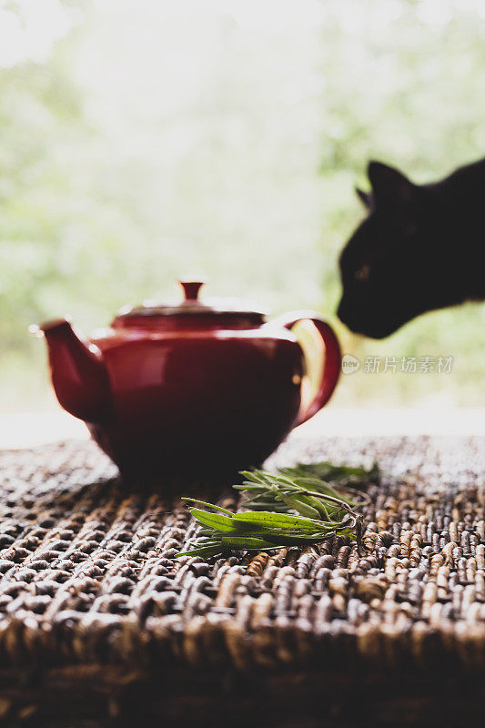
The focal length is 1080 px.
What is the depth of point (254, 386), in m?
0.798
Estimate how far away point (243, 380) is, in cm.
79.4
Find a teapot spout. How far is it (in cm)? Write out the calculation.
Position in the image: (76, 371)
Opposite edges: (52, 321), (101, 421)
Span in pixels = sqrt((101 - 52)^2 + (421 - 321)^2) = 111 px
Physical span: about 8.0 cm
Distance from the camera = focal length * physical span / span in pixels = 1080 * 8.0 / 111 = 77.8 cm
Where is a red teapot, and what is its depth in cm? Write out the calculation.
Position in the image: (187, 382)
Opposite edges: (54, 385), (338, 377)
Span in pixels = sqrt((338 - 54)^2 + (385 - 377)^2) = 284 px
Physical span: about 20.9 cm
Distance from the camera = focal length * physical span / span in pixels = 1080 * 20.9 / 284 = 79.5 cm
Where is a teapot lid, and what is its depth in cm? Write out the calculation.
Position in the image: (188, 308)
Opposite edges: (117, 314), (265, 310)
Span in pixels = sqrt((265 - 117)^2 + (314 - 310)^2) = 148 px
Physical span: about 11.3 cm
Distance from the camera = focal length * physical span / span in pixels = 1080 * 11.3 / 148 = 82.5 cm
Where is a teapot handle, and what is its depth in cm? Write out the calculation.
Position in the image: (328, 364)
Opposite edges: (312, 311), (321, 408)
Span in pixels = sqrt((321 - 312)^2 + (408 - 311)^2) = 97 px
Physical span: about 7.7 cm
Distance from the camera = focal length * physical span / span in pixels = 1080 * 7.7 / 97 = 85.7 cm
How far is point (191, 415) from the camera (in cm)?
79.0
